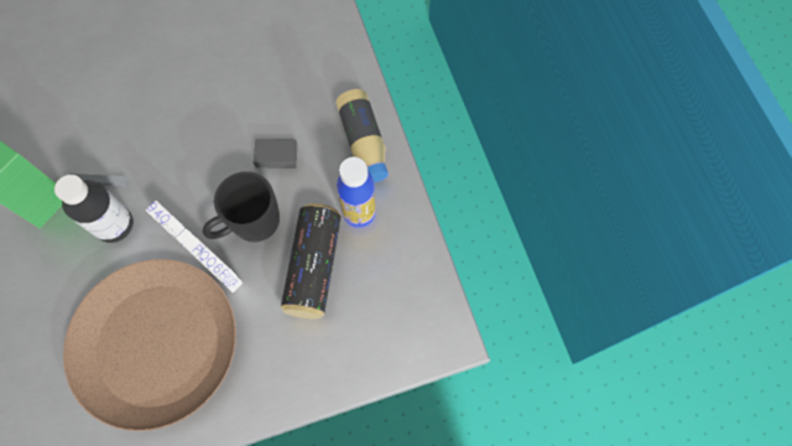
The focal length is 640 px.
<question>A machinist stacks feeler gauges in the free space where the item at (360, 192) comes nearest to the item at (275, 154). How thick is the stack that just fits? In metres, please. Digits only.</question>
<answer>0.08</answer>
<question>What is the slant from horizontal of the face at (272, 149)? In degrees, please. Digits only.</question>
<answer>0</answer>
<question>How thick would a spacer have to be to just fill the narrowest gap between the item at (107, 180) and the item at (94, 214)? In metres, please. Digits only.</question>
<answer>0.03</answer>
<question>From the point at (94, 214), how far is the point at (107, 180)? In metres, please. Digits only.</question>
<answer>0.11</answer>
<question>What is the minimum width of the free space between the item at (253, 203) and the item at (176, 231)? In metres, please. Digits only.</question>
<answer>0.01</answer>
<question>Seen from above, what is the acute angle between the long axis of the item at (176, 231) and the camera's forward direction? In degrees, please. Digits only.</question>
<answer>50</answer>
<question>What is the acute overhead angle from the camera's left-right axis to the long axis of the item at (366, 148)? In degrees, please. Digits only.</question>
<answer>73</answer>
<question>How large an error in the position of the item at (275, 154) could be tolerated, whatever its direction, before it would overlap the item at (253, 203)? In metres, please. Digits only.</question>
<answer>0.04</answer>
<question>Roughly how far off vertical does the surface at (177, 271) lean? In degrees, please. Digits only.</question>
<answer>47</answer>
